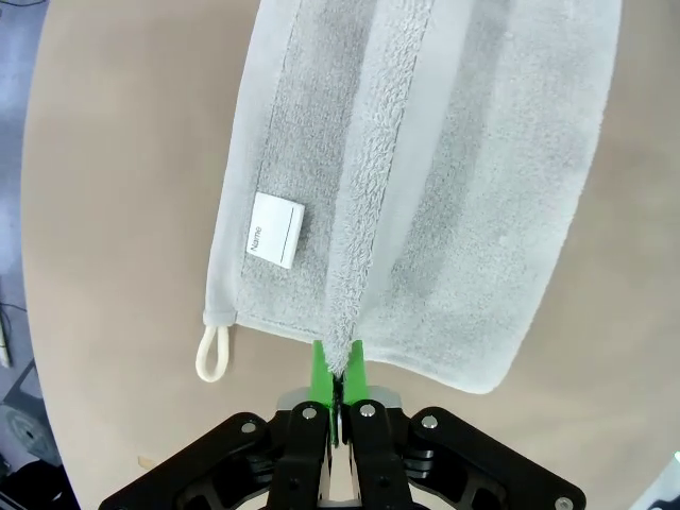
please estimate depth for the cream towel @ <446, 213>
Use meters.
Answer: approximately 0.177 m
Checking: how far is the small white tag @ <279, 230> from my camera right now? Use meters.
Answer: approximately 0.182 m
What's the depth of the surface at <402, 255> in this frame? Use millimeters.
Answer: approximately 185 mm
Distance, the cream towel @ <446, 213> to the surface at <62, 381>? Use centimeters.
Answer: approximately 28.7 cm
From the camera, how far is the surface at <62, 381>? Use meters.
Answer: approximately 0.227 m
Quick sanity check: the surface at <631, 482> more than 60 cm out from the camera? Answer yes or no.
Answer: no
